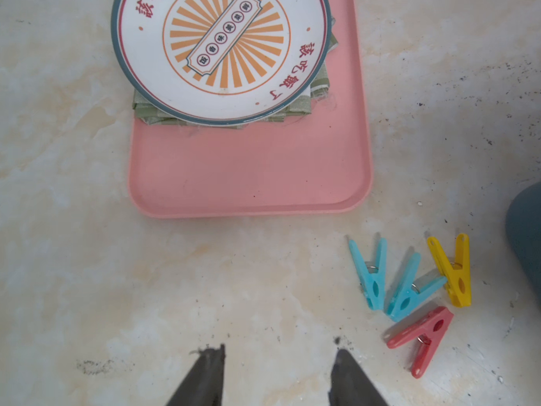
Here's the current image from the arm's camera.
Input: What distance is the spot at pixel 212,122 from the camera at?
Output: 222 millimetres.
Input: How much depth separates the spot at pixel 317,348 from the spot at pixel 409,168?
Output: 32 millimetres.
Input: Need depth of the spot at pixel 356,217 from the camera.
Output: 233 millimetres.
